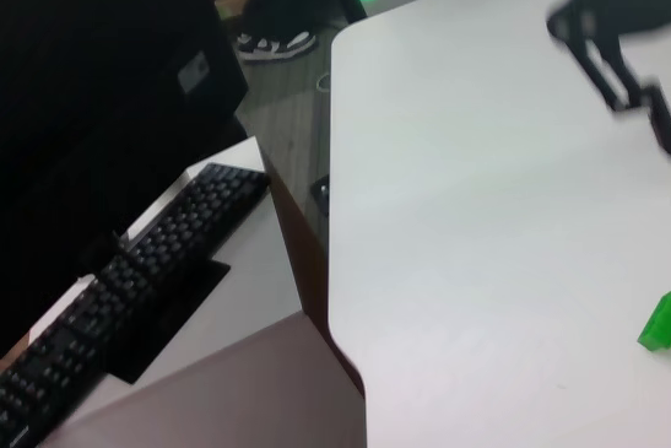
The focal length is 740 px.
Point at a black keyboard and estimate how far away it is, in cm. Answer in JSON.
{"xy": [47, 381], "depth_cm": 78.8}
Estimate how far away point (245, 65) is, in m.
2.37
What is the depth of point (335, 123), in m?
0.64
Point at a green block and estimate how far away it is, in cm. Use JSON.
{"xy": [664, 325], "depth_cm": 38.0}
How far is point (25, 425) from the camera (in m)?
0.75
